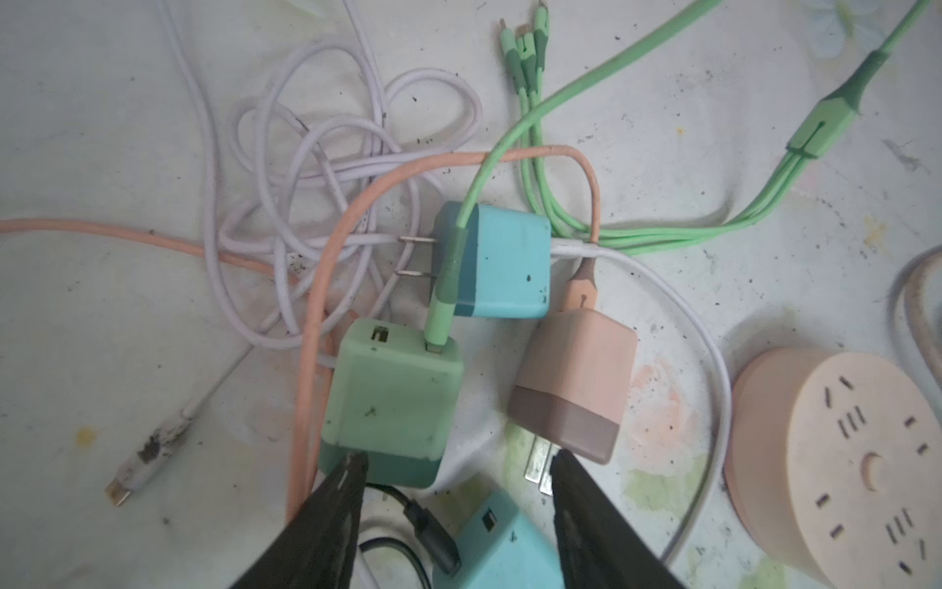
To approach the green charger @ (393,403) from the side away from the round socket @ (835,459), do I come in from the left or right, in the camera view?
Left
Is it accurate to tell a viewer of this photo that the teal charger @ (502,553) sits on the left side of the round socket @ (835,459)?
Yes
